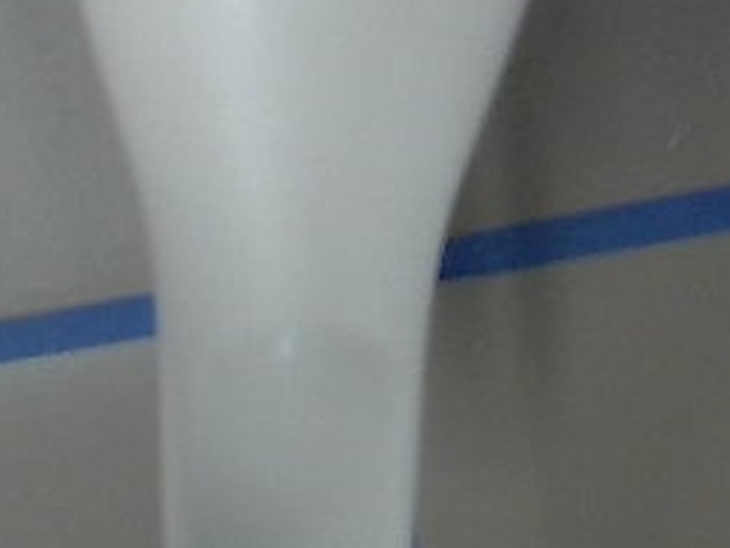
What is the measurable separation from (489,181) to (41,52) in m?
0.089

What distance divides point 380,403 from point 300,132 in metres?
0.026

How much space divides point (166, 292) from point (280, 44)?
0.091ft

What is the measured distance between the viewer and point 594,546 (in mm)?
303

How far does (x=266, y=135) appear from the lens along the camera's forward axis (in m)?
0.114

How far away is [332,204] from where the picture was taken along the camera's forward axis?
0.385 ft

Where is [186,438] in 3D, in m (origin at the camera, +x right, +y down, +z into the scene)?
(-0.017, 0.016, 0.126)

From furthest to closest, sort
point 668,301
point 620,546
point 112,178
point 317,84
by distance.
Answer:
point 620,546
point 668,301
point 112,178
point 317,84

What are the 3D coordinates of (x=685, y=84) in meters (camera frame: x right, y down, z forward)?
(0.059, -0.035, 0.259)

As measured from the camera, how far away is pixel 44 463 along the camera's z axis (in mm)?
276

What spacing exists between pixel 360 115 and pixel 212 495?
0.128 ft

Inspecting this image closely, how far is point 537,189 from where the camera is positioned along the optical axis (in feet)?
0.867

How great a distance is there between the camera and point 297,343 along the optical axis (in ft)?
0.396

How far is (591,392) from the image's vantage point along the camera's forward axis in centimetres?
28.5

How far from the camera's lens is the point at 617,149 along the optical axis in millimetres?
263

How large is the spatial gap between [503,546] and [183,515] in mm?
182

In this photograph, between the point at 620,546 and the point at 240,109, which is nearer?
the point at 240,109

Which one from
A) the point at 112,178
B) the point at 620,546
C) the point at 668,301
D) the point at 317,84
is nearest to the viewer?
the point at 317,84

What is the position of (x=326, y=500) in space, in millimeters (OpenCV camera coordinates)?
(-4, 21, 123)

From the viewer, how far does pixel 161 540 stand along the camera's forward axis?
0.943 ft

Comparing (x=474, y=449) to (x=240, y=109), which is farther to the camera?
(x=474, y=449)

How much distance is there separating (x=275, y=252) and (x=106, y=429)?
0.166 m
